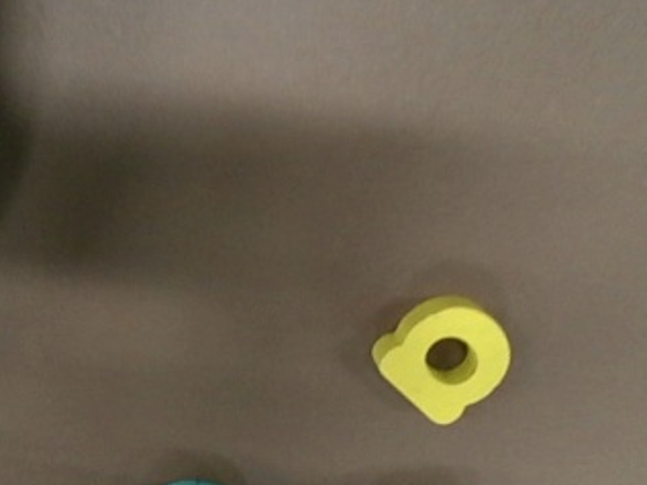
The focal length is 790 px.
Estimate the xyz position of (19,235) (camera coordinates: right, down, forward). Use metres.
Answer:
(-0.063, -0.002, 0.159)

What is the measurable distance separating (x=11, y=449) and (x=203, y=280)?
6.2cm

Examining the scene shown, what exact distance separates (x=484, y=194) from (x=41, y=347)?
3.93 inches

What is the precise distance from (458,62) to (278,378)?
7.6cm

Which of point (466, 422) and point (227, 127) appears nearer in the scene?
point (227, 127)

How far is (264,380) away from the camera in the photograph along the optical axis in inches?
6.96

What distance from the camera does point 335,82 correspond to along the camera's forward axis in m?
0.16

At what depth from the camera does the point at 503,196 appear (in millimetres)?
171

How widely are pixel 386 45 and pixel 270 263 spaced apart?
0.05m

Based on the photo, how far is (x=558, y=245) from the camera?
17.6 centimetres

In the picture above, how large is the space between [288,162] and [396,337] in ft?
0.15

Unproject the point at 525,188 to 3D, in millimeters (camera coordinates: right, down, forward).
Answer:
(41, -11, 171)

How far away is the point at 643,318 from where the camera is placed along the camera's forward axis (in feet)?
0.60

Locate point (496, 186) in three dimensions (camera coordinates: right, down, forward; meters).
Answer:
(0.035, -0.011, 0.170)

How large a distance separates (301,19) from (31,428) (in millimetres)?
107

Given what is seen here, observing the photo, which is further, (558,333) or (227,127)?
(558,333)

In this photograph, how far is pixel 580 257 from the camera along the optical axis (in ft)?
0.58

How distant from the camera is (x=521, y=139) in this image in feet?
0.55

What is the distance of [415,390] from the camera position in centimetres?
17.5

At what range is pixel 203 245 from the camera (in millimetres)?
165

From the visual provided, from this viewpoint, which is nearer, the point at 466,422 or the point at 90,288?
the point at 90,288
